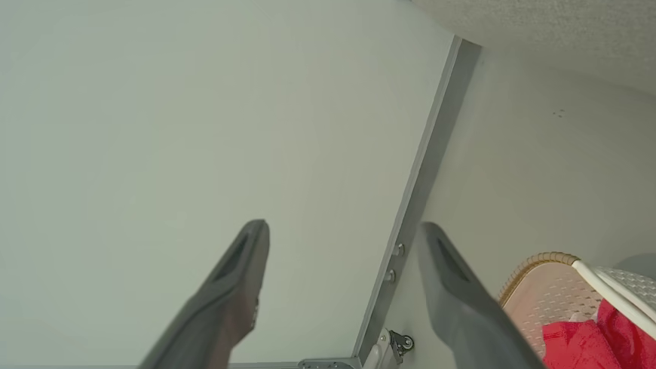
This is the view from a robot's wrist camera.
In this image, the depth of pixel 147,157 is roughly 27 inches.
The photo places pixel 107,63 at a depth of 24 inches.
Measured from the camera, pixel 404,314 is 36 inches away.
Given pixel 342,175 and pixel 263,36, the farther one from the lens is pixel 342,175.
The camera sees pixel 179,110 at a depth of 26 inches.
The z-distance from the camera to pixel 132,12 is 23 inches.
